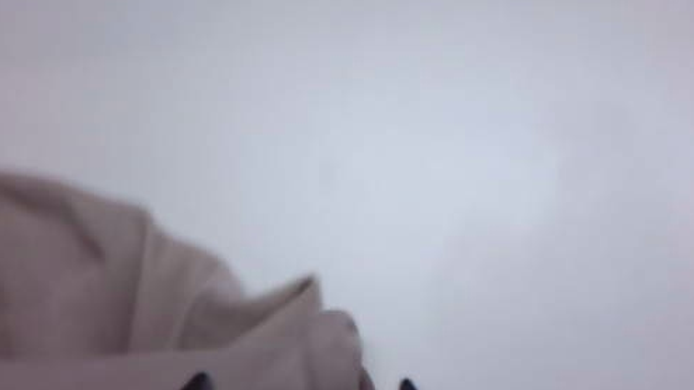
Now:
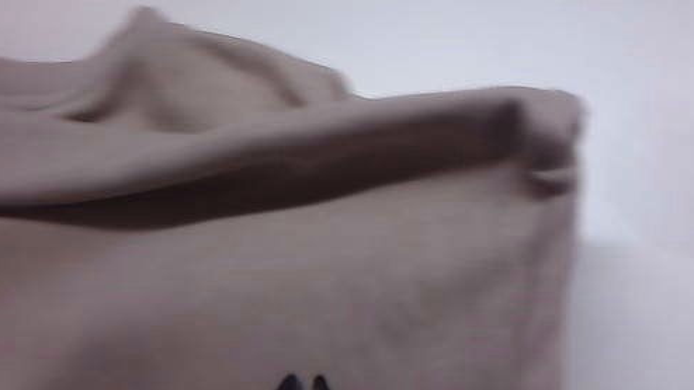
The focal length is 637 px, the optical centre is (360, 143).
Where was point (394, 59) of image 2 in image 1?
[181, 174]
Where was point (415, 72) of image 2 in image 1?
[203, 186]
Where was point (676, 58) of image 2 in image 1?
[452, 156]
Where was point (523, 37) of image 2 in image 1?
[309, 142]
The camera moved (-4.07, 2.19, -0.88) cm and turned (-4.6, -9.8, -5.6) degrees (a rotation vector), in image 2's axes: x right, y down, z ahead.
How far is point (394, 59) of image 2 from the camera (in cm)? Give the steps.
Match in image 1: (181, 174)
Lens distortion: small
With the camera's turn undone = (181, 174) rotated by (4.6, 9.8, 5.6) degrees = (294, 111)
Shift in x = 294 - 394 = -100 px
Pixels from centre = 294 - 360 = -66 px
Depth = (focal length · move right - pixels from centre · move ahead) / shift = (637 · (-4.07) - (-66) · (-0.88)) / (-100) = (-2592.59 - 58.08) / (-100) = -2650.67 / (-100) = 26.5 cm
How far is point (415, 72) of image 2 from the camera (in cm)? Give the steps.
Match in image 1: (203, 186)
Lens distortion: small
With the camera's turn undone = (203, 186) rotated by (4.6, 9.8, 5.6) degrees = (314, 124)
Shift in x = 314 - 415 = -101 px
Pixels from centre = 314 - 360 = -46 px
Depth = (focal length · move right - pixels from centre · move ahead) / shift = (637 · (-4.07) - (-46) · (-0.88)) / (-101) = (-2592.59 - 40.48) / (-101) = -2633.07 / (-101) = 26.1 cm
